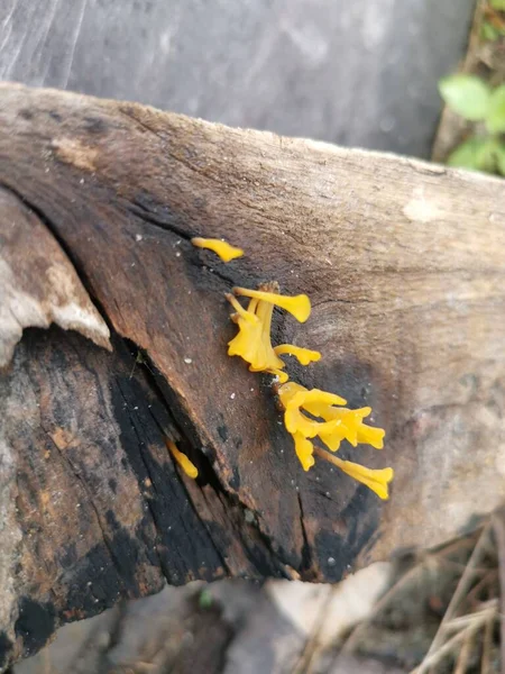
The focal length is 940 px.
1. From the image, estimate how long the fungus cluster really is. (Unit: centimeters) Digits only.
5.1
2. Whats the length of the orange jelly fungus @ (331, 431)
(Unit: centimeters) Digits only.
2.3
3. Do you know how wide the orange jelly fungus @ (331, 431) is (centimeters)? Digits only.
1.4
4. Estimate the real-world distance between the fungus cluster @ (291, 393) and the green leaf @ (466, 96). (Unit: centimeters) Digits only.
13.3
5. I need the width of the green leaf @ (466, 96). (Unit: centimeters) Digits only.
1.1
